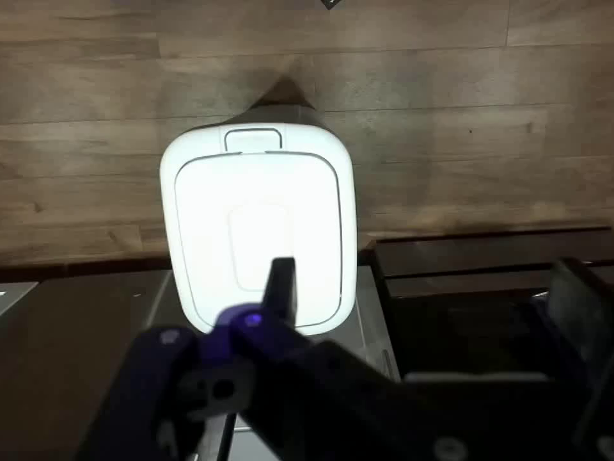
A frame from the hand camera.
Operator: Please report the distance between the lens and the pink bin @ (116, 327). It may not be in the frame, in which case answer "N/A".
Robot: N/A
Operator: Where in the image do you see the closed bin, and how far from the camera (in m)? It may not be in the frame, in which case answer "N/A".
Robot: (259, 220), 0.76 m
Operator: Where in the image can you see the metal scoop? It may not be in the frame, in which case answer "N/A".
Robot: N/A
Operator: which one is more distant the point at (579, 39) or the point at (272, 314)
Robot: the point at (579, 39)
